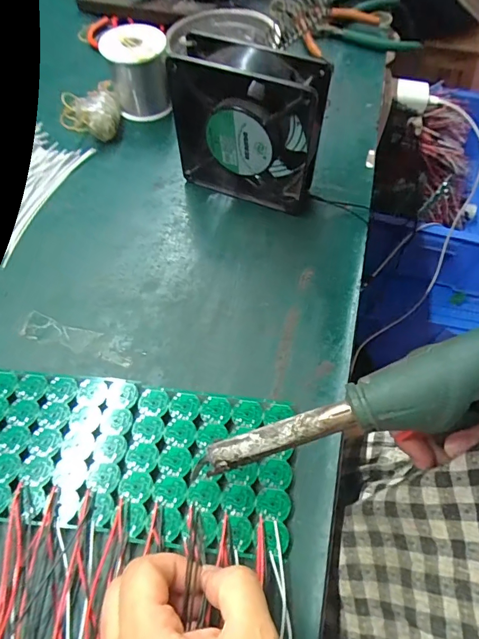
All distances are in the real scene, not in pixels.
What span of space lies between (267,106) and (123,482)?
28.9 cm

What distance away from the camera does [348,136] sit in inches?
17.38

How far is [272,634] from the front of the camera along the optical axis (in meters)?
0.186

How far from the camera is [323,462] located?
10.95 inches

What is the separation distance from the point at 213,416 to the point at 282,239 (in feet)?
0.578

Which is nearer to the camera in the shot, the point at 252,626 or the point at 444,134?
the point at 252,626

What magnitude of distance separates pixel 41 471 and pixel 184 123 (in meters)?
0.292

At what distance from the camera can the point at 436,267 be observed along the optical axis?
2.868 feet

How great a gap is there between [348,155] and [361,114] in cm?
6.5

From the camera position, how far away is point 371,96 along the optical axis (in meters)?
0.475

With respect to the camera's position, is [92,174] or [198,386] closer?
[198,386]

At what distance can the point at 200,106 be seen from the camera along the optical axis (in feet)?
1.107

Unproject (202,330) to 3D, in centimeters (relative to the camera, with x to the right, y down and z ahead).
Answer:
(-2.9, 0.9, 32.5)

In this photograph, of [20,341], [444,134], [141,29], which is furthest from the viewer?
[444,134]

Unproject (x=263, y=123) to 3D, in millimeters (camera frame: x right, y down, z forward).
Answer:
(19, -152, 320)

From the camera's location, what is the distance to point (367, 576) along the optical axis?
0.850 feet

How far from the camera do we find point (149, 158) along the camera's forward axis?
1.406 feet

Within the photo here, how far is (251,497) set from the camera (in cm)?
25.8

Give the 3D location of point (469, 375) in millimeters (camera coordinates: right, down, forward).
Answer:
(107, 26, 191)

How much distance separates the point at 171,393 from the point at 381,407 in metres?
0.147

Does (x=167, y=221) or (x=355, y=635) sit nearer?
(x=355, y=635)

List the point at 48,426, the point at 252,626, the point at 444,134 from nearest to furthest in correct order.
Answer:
1. the point at 252,626
2. the point at 48,426
3. the point at 444,134
